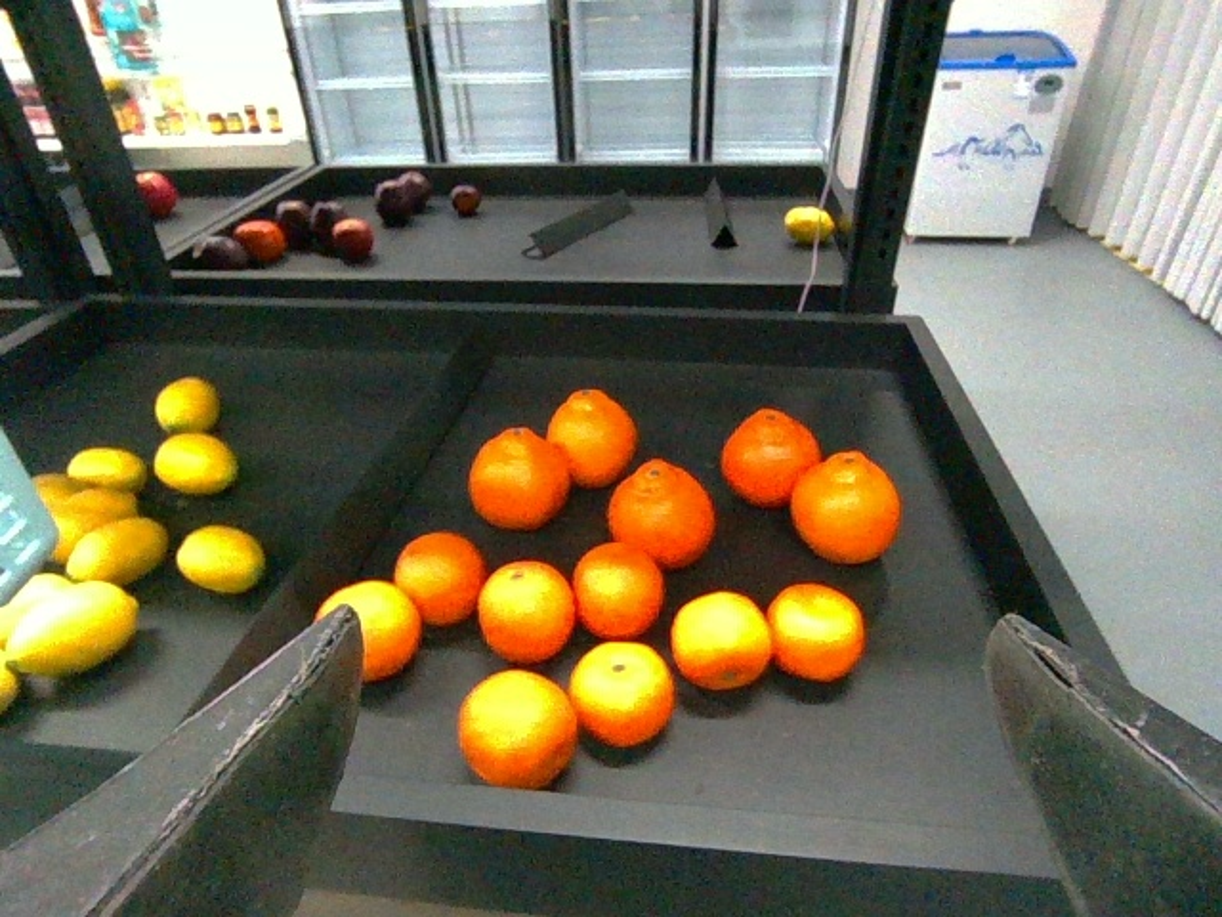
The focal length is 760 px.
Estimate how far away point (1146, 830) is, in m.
0.074
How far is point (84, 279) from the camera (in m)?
1.181
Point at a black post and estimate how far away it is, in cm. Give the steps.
Position in the image: (888, 155)
Edge pixels: (868, 150), (916, 159)
Span in pixels = √((916 - 868)² + (159 - 150)²) = 49 px
Actual span ≈ 6.3 cm
Distance = focal length × actual span / span in pixels = 760 × 6.3 / 49 = 97.7 cm
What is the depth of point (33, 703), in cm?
57.1
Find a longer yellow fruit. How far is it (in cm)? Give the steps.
Position in the image: (71, 627)
Edge pixels: (51, 596), (95, 668)
Span in pixels = √((95 - 51)² + (668 - 596)²) = 84 px
Actual span ≈ 6.6 cm
Distance = focal length × actual span / span in pixels = 760 × 6.6 / 84 = 59.7 cm
